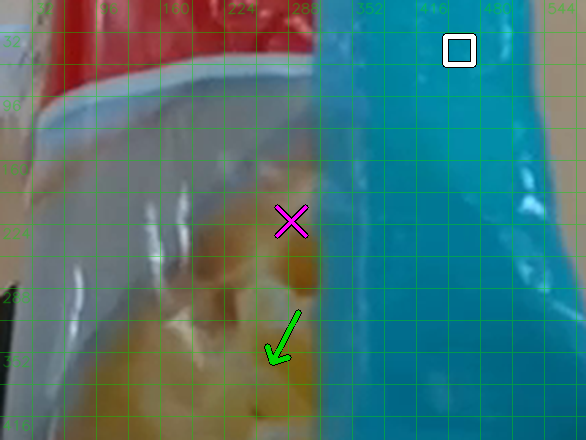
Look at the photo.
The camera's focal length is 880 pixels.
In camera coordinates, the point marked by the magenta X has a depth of 0.06 meters.
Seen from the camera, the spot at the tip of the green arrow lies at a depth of 0.06 meters.
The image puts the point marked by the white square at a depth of 0.07 meters.
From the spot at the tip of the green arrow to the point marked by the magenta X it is 0.01 meters.
